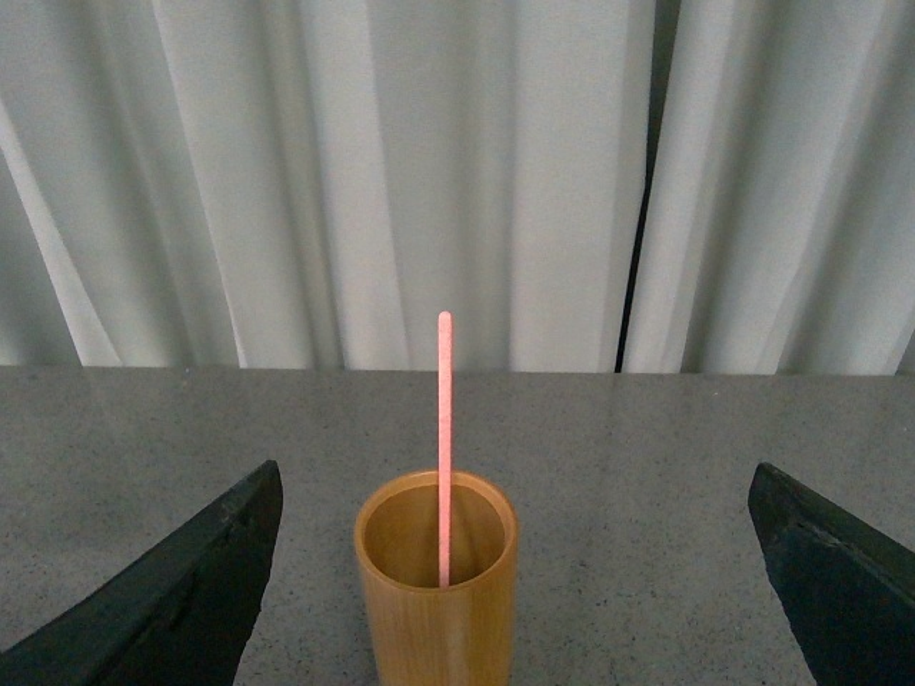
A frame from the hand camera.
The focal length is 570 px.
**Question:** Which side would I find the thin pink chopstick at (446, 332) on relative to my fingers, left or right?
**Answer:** left

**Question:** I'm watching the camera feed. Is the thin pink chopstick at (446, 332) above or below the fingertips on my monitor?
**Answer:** above

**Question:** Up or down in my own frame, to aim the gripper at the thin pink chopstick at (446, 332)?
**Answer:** down

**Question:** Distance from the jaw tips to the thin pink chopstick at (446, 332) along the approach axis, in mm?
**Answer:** 184

